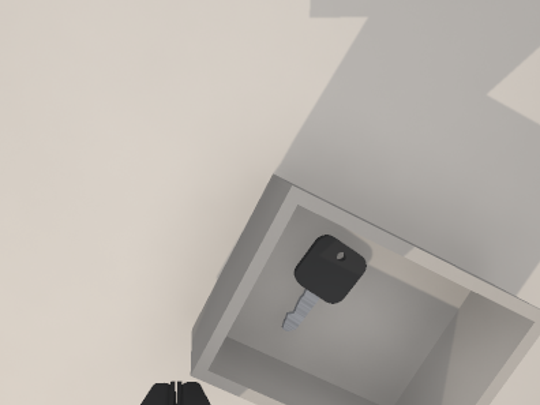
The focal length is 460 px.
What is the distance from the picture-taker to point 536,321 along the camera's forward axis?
0.178 metres

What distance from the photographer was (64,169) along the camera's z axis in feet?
0.600

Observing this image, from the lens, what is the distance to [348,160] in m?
0.201

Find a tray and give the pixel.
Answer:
(366, 347)

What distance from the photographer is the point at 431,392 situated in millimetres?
204

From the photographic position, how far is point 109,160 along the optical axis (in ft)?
0.608

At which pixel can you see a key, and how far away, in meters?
(325, 277), 0.201 meters

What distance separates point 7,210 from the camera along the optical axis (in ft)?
0.596
